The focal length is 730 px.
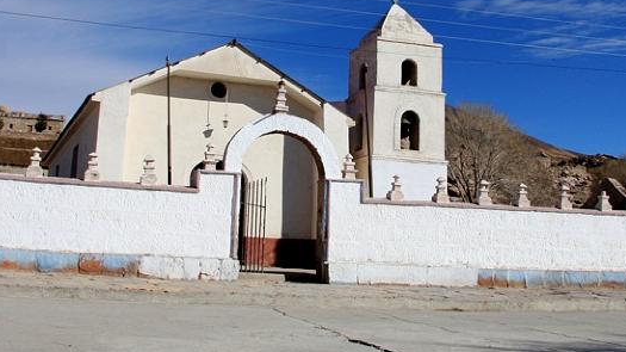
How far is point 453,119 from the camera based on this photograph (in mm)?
47790

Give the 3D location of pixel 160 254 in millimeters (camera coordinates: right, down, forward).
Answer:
(-3277, 1692, 15903)

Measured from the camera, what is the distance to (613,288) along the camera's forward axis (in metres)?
18.3

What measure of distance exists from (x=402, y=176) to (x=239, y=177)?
30.7ft

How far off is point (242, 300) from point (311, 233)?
9441 millimetres

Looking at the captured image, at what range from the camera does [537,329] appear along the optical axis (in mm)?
9983

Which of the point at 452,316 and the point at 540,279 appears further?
the point at 540,279

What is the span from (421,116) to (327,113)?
4.44 metres

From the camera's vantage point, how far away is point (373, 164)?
80.5 ft

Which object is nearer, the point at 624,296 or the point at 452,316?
the point at 452,316

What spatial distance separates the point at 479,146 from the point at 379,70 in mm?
21048

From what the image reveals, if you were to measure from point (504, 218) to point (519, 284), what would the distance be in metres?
1.62

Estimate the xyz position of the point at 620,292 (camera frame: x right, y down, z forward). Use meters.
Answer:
(7.43, 2.82, 17.49)

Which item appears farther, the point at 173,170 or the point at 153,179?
the point at 173,170

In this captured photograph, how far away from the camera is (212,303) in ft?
41.0

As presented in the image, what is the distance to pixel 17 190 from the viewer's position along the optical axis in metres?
15.5

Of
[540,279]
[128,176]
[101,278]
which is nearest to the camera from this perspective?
[101,278]

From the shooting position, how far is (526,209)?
18107 millimetres

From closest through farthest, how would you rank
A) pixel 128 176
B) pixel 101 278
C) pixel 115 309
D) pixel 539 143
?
pixel 115 309 < pixel 101 278 < pixel 128 176 < pixel 539 143

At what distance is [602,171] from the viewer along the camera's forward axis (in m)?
52.4

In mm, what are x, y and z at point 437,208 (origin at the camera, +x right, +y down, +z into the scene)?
(2967, 768, 17434)

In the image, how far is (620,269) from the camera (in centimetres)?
1870

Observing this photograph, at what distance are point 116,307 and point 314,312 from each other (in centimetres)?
308
